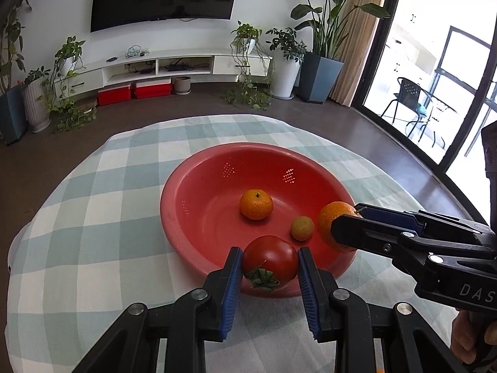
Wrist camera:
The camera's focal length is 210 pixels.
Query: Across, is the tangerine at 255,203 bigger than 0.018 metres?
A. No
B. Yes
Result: B
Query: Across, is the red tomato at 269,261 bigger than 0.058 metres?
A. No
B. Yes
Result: A
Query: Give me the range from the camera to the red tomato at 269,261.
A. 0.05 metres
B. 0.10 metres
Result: B
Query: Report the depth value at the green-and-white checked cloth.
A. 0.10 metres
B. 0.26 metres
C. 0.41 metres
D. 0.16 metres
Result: D
